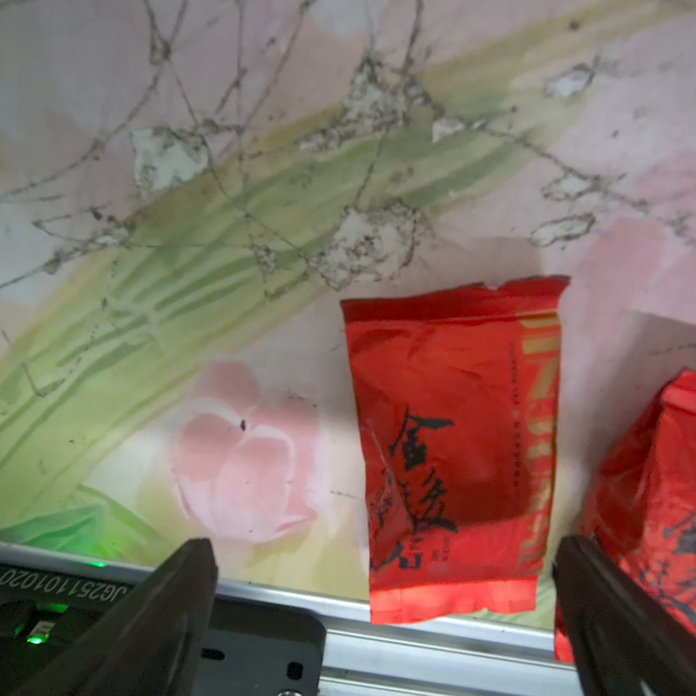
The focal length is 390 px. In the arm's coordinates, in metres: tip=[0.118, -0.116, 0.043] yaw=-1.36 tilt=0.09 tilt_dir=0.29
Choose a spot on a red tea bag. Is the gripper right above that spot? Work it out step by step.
Red tea bag: at (452, 354)
Spot straight below the gripper: (386, 521)
Gap right in the image ≈ 0.016 m
Gap up in the image ≈ 0.044 m
Image right, in the arm's axes = (cos(yaw), sin(yaw)) = (cos(-1.36), sin(-1.36)) = (0.209, -0.978)
Image up, in the arm's axes = (-sin(yaw), cos(yaw)) = (0.978, 0.209)
Move = gap right × image right + gap up × image up = 0.016 × (0.209, -0.978) + 0.044 × (0.978, 0.209) = (0.046, -0.006) m
Goal = tip + move = (0.118, -0.116) + (0.046, -0.006) = (0.164, -0.122) m
Length of the move = √(0.046² + (-0.006)²) = 0.046 m
Lined up (within 0.02 m)? 0.046 ≥ 0.02, so no
